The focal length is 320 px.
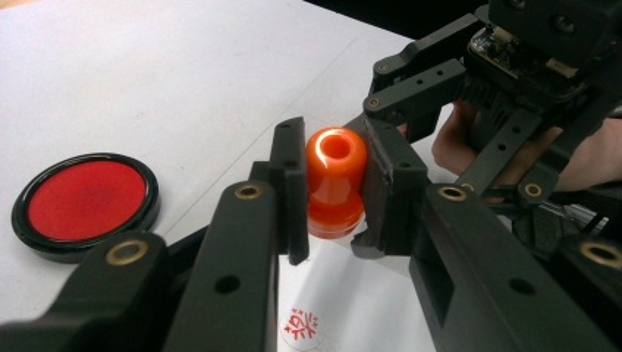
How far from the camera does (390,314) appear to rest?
0.173 metres

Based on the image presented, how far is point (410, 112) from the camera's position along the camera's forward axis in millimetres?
156

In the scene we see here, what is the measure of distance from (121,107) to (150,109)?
0.021 metres

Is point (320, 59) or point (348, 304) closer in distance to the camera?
point (348, 304)

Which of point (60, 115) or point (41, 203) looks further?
point (60, 115)

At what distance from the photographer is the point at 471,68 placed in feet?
0.499

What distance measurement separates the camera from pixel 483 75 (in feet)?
0.486

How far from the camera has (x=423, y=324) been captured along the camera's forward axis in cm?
17.2

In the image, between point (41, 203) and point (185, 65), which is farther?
point (185, 65)

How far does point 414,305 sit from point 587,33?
147mm

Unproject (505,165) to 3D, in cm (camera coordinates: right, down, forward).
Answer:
(7.6, -0.4, 12.4)

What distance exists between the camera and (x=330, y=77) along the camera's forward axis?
0.330 meters

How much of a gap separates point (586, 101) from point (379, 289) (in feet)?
0.433

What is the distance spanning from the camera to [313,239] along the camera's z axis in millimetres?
196

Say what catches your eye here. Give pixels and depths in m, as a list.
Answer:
- orange stamp (336, 182): 0.092 m

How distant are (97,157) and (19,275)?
7.2cm

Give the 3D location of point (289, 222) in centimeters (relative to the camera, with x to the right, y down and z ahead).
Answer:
(-0.5, 1.1, 7.9)

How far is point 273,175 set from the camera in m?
0.076
